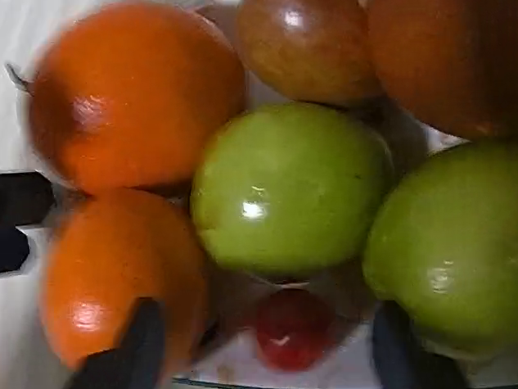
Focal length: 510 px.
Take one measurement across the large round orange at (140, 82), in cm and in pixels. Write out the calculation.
Real size ≈ 6.9 cm
Edge pixels: (69, 181), (192, 13)
Apparent size = √((192 - 69)² + (181 - 13)²) = 208 px
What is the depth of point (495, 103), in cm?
9.7
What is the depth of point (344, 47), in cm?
13.3
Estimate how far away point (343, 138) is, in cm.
13.5
